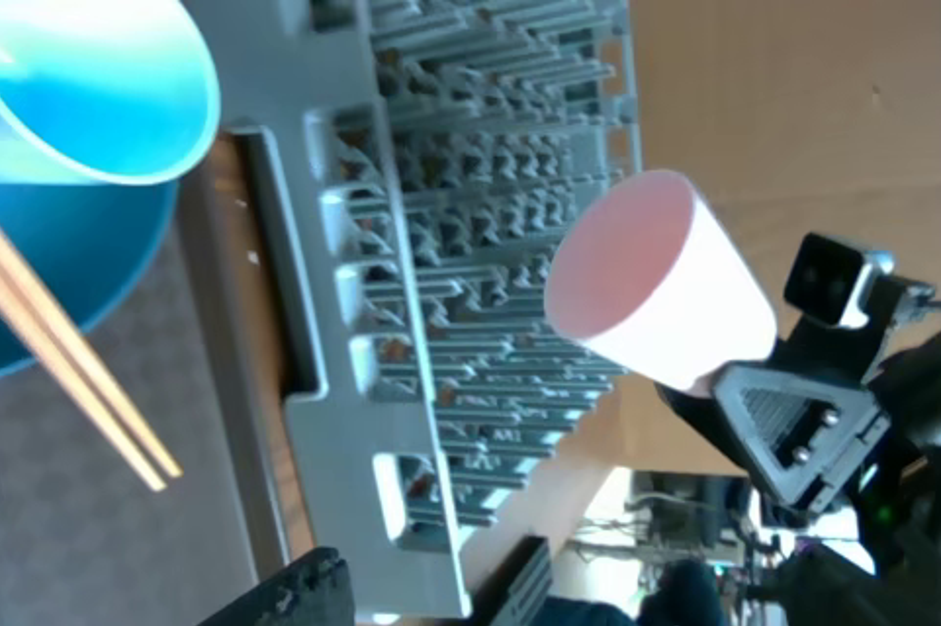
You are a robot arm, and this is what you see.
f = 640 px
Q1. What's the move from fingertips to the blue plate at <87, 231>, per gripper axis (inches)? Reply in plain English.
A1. 7.4 inches to the left, 0.2 inches up and 6.8 inches forward from the fingertips.

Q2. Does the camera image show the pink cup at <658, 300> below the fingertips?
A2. No.

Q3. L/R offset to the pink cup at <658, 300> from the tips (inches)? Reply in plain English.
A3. 1.3 inches to the right, more or less.

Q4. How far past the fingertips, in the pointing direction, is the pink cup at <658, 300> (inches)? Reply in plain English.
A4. Estimated 5.4 inches.

